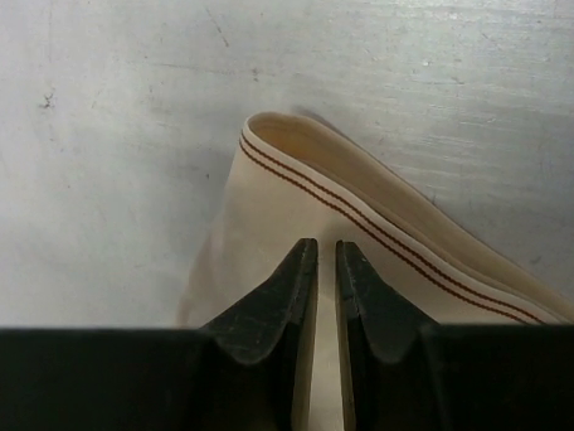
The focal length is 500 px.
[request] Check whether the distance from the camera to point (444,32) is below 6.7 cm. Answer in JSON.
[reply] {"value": false}
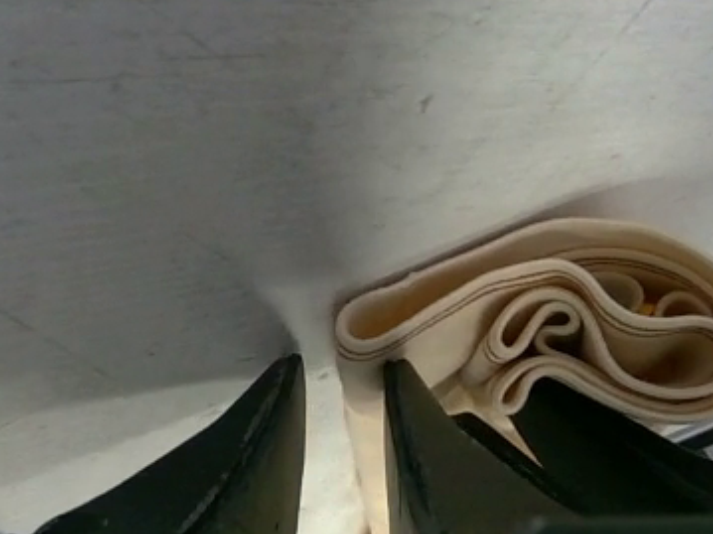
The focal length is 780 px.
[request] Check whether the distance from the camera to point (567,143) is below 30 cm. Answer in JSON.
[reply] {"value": true}
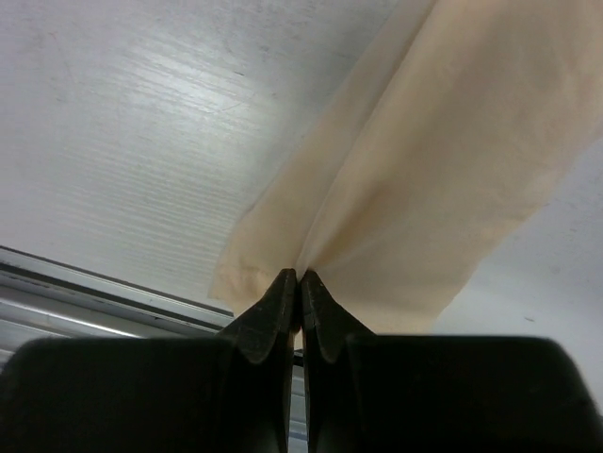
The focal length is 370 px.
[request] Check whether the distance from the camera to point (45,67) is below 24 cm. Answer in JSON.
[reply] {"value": true}
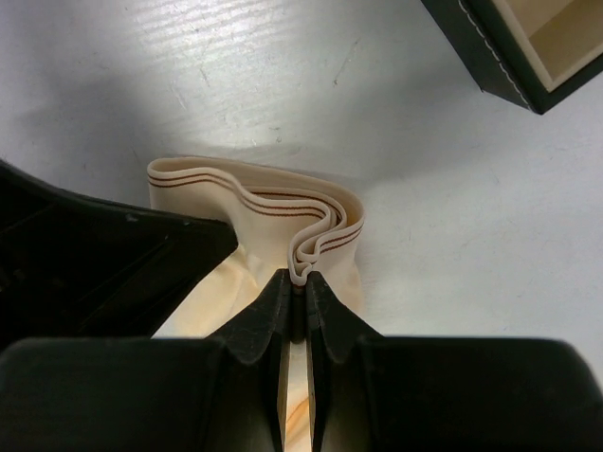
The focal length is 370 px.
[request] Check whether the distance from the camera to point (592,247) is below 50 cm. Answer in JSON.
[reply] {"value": true}
